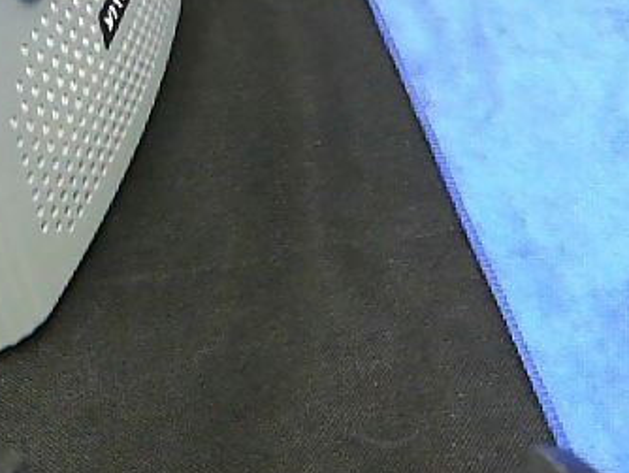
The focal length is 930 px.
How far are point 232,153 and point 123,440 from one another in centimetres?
18.8

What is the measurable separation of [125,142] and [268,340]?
0.142 meters

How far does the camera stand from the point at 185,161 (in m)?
0.521

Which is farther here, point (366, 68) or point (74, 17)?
point (366, 68)

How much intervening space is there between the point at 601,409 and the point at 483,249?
0.102 metres

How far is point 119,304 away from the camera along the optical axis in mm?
451

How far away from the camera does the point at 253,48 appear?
591mm

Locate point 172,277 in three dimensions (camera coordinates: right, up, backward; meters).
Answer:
(-0.072, -0.021, -0.464)

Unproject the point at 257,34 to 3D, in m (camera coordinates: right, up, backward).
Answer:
(-0.037, 0.129, -0.600)

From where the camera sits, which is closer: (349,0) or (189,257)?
(189,257)

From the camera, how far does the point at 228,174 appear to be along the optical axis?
0.514 meters

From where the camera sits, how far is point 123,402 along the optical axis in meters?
0.413

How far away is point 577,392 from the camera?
420 mm

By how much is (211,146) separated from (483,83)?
167 mm

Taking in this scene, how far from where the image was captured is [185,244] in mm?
478

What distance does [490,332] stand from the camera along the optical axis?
442 millimetres

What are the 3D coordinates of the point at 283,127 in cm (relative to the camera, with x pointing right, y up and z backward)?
(-1.8, 6.3, -54.0)

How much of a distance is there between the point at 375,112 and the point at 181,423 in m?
0.231

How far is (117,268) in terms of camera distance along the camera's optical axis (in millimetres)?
467

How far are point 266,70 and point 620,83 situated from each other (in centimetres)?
20.9
